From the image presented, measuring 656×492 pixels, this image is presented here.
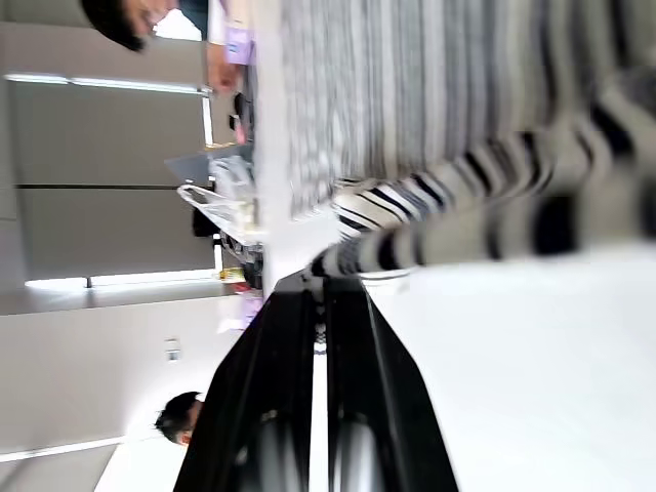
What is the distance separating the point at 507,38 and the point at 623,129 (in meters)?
0.048

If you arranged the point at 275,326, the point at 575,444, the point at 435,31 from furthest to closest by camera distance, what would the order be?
the point at 435,31 → the point at 575,444 → the point at 275,326

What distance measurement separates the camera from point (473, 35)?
113 mm

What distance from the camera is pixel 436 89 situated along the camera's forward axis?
0.440 ft

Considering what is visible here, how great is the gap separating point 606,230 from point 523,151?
0.035 metres

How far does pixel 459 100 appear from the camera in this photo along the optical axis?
4.82 inches

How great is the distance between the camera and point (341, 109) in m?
0.233

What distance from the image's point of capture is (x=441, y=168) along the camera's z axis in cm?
13.2

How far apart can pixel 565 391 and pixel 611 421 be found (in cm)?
1.3

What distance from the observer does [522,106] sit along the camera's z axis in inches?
3.98

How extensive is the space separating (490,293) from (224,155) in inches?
35.89

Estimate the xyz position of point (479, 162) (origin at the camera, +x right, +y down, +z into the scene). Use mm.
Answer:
(56, -37, 115)

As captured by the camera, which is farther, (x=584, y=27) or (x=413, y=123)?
(x=413, y=123)

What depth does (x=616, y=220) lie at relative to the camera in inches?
3.20

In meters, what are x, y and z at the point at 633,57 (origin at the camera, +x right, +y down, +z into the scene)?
(0.076, -0.051, 0.075)

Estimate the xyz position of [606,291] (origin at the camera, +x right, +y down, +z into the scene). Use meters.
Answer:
(0.075, 0.008, 0.085)

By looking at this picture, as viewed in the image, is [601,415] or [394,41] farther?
[394,41]

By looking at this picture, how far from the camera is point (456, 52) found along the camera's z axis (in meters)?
0.121

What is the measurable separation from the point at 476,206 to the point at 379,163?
0.295ft

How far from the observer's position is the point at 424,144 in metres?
0.144

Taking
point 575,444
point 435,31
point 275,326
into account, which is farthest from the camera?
point 435,31

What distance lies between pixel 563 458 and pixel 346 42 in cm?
25.2
